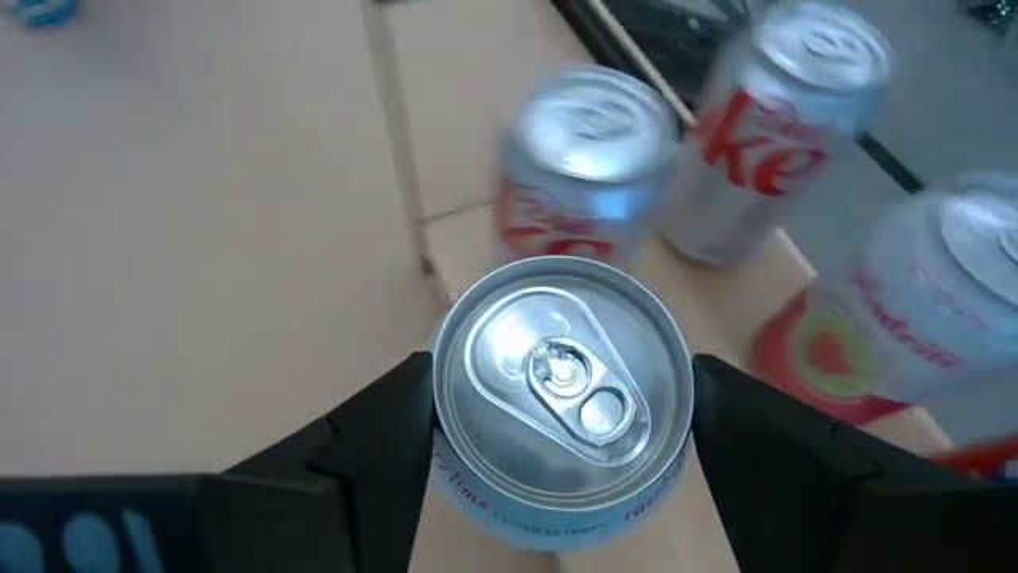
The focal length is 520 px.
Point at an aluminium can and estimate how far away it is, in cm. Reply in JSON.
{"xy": [800, 77], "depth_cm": 19.6}
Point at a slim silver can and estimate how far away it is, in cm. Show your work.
Pixel: (589, 140)
Opposite edges: (501, 160), (672, 169)
Size in pixels = sqrt((672 - 501)**2 + (169 - 160)**2) = 171 px
Actual size ~ 6.0 cm
Depth = focal length * actual size / size in pixels = 520 * 6.0 / 171 = 18.2 cm
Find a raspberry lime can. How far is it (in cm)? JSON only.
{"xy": [896, 333], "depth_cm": 17.7}
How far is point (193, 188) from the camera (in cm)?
34.0
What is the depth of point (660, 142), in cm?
17.9
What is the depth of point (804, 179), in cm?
22.5
